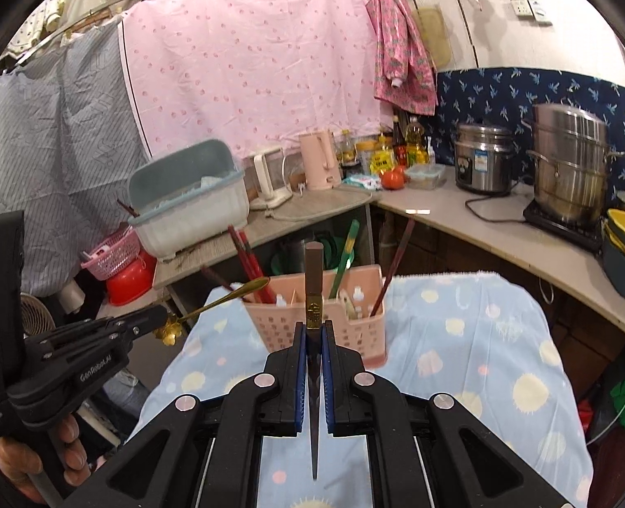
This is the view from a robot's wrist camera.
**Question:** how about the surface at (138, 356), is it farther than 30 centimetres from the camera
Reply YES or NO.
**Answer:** YES.

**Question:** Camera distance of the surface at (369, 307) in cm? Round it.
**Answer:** ~37 centimetres.

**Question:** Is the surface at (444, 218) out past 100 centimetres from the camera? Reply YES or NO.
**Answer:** NO.

